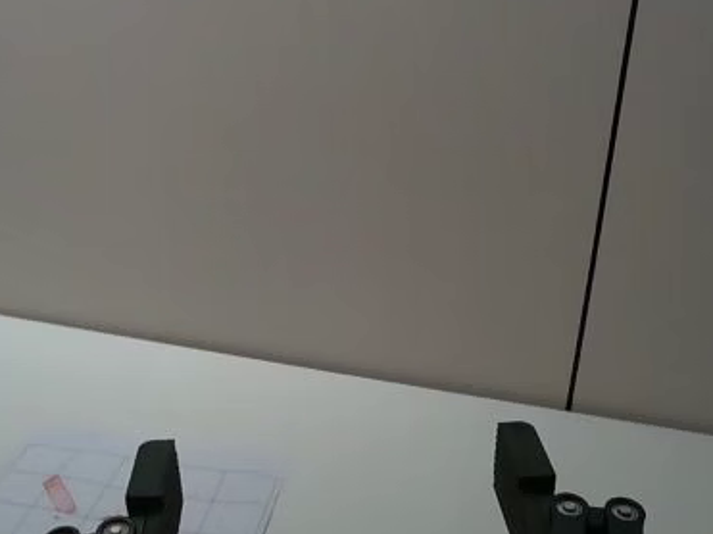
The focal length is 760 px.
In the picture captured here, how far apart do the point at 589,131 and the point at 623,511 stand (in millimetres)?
438

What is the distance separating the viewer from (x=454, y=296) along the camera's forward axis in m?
0.62

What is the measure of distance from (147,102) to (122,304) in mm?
197

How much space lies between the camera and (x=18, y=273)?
28.06 inches

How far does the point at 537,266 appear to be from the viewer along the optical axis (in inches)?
23.23

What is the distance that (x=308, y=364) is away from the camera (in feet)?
2.22

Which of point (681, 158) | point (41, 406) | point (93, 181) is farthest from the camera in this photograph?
point (93, 181)

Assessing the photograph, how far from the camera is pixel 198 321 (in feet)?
2.25

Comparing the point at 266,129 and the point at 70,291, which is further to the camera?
the point at 70,291

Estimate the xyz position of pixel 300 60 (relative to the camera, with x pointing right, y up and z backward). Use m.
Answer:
(-0.042, 0.156, -0.568)

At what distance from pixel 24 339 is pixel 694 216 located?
1.892 feet

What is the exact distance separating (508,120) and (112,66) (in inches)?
12.53

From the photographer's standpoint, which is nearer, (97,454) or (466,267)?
(97,454)

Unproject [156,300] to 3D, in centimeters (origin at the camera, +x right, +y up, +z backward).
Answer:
(-18.4, -3.1, -68.8)

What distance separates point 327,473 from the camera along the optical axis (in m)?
0.55

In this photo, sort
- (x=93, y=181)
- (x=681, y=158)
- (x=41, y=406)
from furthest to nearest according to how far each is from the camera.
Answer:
(x=93, y=181), (x=41, y=406), (x=681, y=158)

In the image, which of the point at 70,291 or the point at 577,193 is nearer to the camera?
the point at 577,193

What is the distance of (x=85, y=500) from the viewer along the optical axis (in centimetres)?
50.5

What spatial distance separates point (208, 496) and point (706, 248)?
39.4 cm

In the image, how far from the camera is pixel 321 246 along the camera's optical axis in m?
0.63

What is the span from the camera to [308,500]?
0.52 meters

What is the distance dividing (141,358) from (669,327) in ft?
1.44

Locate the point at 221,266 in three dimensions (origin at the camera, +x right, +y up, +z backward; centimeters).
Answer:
(-11.8, 0.1, -65.7)
